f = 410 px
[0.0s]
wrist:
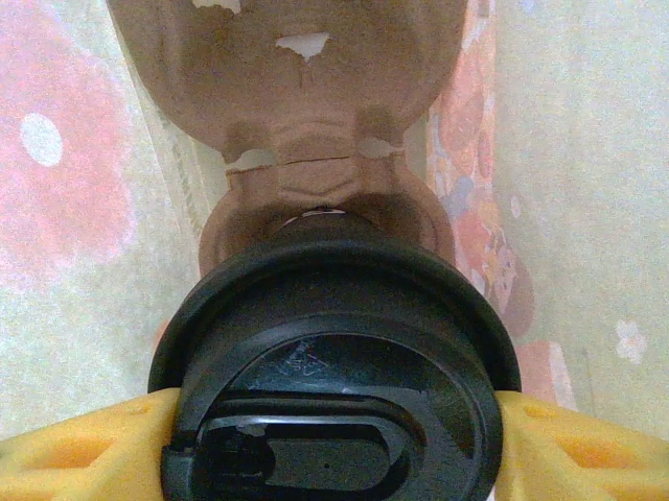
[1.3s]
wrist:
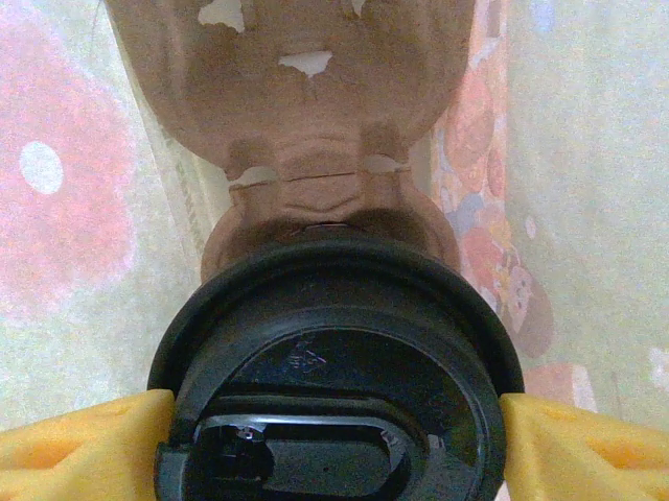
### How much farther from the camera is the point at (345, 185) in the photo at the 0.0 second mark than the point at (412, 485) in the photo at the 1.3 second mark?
0.069 m

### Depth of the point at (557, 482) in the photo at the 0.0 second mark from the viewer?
0.060 m

